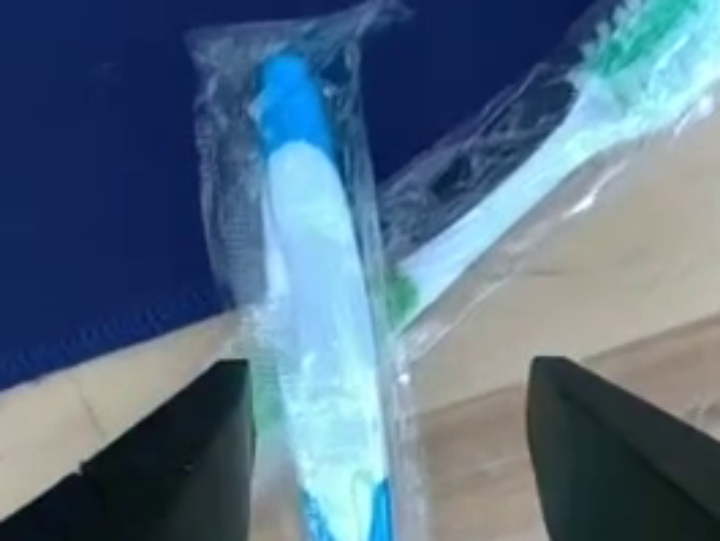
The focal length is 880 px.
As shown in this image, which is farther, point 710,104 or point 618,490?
point 710,104

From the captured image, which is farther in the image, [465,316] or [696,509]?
[465,316]

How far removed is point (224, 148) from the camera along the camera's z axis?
129 millimetres

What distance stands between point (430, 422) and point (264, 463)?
2.8cm

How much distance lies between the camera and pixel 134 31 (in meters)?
0.12

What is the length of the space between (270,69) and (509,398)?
0.209 ft

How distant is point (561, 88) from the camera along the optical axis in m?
0.12

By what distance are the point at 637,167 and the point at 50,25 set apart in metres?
0.09

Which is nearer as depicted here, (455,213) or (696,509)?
(696,509)

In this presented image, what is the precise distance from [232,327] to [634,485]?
0.07 meters

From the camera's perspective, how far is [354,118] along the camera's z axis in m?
0.13

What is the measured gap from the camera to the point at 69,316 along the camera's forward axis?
0.14 metres

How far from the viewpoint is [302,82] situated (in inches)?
4.75

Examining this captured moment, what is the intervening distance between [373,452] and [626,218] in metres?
0.05

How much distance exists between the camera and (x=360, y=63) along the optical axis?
12.4 cm

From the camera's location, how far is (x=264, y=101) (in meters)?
0.12

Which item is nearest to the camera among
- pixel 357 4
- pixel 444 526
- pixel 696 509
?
pixel 696 509

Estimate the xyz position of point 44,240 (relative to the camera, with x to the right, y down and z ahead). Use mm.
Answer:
(-50, -5, 136)

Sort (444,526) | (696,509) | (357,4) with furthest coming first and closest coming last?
(444,526) → (357,4) → (696,509)

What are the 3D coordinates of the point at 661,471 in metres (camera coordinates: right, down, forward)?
(0.025, 0.017, 0.077)

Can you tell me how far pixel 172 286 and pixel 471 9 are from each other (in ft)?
0.20

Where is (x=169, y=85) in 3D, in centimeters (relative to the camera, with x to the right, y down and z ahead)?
(-2.8, -2.7, 12.8)

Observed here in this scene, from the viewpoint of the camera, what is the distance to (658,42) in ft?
0.39
